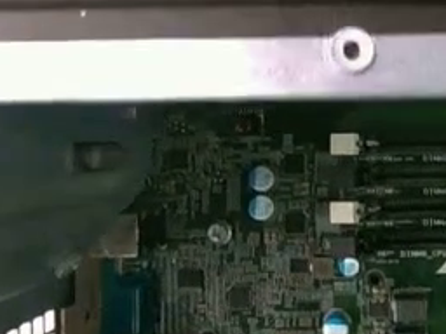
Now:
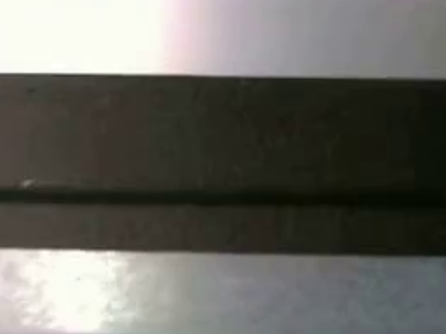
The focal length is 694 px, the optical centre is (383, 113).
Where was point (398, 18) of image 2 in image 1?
out of view
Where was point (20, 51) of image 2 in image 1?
out of view
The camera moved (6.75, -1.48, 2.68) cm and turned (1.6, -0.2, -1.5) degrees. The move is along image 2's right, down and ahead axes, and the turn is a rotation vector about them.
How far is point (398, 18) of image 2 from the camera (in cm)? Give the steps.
In image 1: out of view, so can't triangulate
Depth ≈ 22.5 cm
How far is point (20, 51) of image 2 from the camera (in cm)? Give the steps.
In image 1: out of view, so can't triangulate
Depth ≈ 22.1 cm
